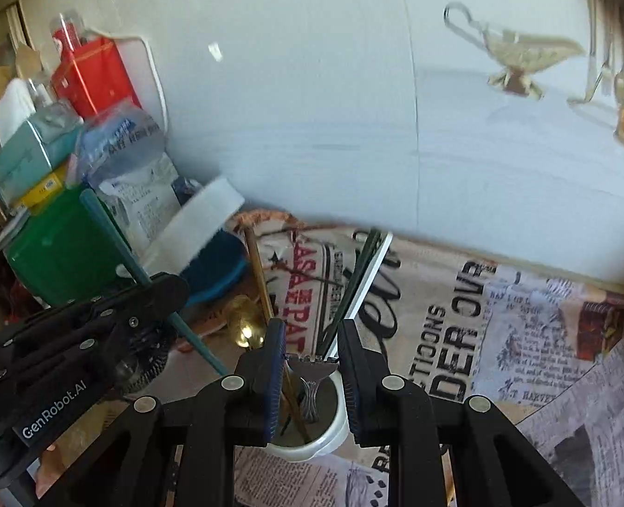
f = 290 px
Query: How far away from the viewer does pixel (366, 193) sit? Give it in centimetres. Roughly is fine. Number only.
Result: 34
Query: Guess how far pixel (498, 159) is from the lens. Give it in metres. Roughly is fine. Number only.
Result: 0.23
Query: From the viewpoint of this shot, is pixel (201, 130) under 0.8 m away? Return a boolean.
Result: True
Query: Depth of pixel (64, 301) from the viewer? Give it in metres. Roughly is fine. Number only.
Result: 0.30
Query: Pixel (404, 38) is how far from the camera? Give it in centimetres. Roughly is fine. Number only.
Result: 19
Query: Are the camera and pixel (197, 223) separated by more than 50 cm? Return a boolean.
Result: False
